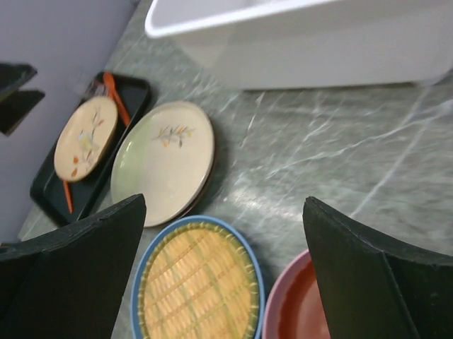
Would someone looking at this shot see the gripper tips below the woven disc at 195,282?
no

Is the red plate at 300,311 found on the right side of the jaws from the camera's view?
yes

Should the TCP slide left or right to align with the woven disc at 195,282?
left

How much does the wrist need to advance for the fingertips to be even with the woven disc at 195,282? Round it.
0.03 m

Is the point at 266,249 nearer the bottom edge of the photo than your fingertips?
yes

